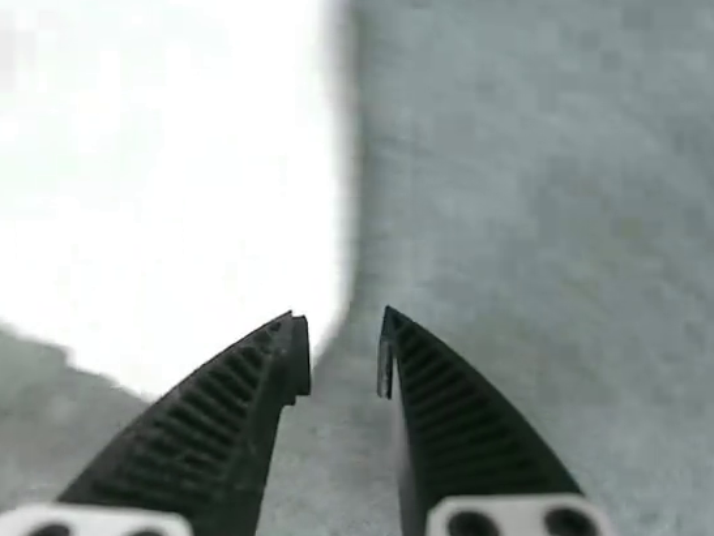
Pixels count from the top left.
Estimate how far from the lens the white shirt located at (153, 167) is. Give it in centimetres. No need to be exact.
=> 18 cm
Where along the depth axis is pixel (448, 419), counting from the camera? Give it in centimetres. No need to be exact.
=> 10 cm
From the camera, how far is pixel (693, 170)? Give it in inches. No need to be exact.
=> 7 in
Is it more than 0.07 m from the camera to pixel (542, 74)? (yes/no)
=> yes
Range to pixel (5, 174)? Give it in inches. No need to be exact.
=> 7 in
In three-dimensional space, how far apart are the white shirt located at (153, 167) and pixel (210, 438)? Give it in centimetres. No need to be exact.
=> 11 cm
